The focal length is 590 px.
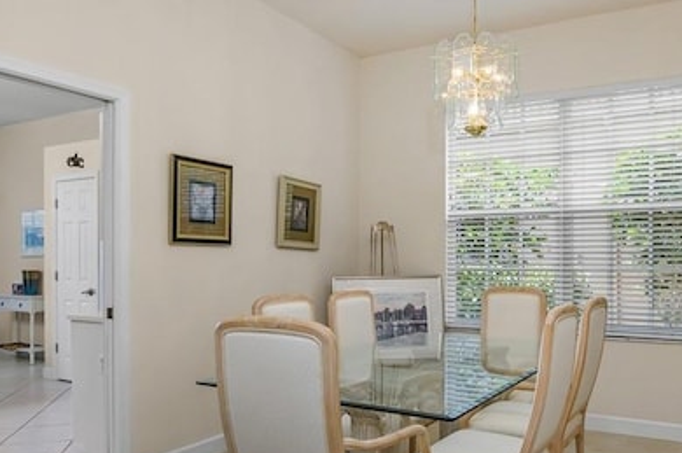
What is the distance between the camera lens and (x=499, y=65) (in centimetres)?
297

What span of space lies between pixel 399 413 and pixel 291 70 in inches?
126

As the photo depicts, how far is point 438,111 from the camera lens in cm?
493

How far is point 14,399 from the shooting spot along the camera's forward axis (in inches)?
220

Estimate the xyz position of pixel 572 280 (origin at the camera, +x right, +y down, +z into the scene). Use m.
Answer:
(1.74, 0.41, 4.25)

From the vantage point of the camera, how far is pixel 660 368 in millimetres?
3831

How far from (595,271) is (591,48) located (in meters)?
1.65

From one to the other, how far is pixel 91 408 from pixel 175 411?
22.7 inches

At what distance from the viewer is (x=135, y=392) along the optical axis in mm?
3403

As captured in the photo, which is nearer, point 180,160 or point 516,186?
point 180,160

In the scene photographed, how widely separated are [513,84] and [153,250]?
7.20ft

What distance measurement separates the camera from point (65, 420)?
4.85 metres

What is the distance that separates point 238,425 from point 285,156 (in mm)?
2834

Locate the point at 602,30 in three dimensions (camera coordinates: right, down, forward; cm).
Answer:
(191, -143, 419)

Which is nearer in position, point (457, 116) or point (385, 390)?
point (385, 390)

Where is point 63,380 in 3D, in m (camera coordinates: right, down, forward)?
(-2.78, 1.58, 6.38)

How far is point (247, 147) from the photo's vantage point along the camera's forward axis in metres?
4.18

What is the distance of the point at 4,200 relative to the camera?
8.10m

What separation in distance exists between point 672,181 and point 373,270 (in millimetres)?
2483

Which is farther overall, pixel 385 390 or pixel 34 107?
pixel 34 107

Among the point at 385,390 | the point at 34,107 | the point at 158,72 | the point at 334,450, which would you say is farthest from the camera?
the point at 34,107

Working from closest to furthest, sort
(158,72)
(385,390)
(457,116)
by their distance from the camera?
(385,390) < (457,116) < (158,72)

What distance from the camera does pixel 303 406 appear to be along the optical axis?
1713mm
